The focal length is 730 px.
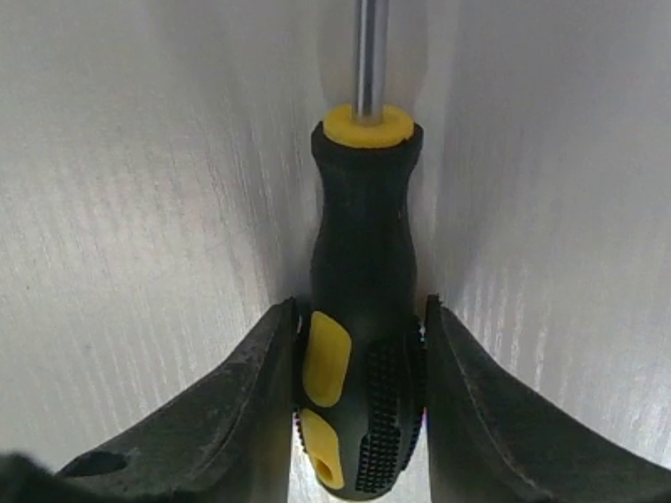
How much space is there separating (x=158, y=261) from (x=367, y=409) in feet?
0.16

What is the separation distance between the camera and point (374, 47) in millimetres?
114

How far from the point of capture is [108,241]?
0.14m

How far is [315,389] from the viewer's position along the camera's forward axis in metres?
0.14

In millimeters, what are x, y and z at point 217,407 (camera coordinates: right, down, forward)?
(-15, 20, 92)

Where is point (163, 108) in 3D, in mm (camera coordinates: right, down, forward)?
(-29, -24, 123)

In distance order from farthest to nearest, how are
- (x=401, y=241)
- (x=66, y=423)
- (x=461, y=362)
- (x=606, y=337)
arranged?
1. (x=66, y=423)
2. (x=606, y=337)
3. (x=401, y=241)
4. (x=461, y=362)

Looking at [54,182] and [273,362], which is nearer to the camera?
[273,362]

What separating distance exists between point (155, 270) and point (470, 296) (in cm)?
6.3

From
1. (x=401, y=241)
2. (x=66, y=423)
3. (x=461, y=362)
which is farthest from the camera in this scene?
(x=66, y=423)

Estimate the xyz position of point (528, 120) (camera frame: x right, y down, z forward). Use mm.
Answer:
(33, -22, 122)

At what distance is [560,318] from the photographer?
5.90 inches

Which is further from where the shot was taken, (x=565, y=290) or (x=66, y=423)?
(x=66, y=423)

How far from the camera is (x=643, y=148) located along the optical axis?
125 mm

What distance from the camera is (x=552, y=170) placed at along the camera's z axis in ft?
0.42

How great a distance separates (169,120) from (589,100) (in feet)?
0.23

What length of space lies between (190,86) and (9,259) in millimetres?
55

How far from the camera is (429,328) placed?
0.13 meters

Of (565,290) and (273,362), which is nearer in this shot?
(273,362)

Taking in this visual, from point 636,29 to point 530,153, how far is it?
0.087 feet

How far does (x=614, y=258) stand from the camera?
14.0cm

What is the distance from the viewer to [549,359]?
6.18 inches

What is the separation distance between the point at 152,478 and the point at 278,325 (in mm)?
62
